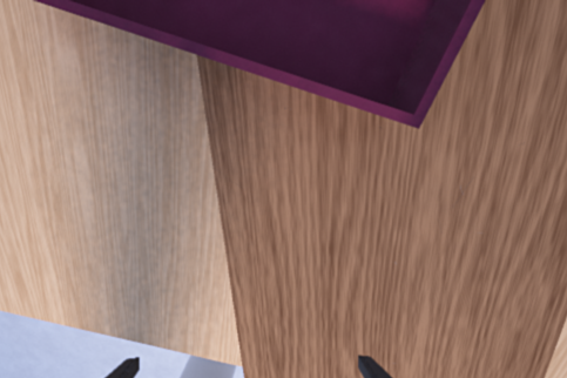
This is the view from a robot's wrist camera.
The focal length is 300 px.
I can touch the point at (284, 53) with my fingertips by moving 2 cm right, 12 cm up and 6 cm forward.
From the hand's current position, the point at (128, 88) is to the left.
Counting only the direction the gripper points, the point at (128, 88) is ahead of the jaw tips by 9 cm.
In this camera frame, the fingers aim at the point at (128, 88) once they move up.
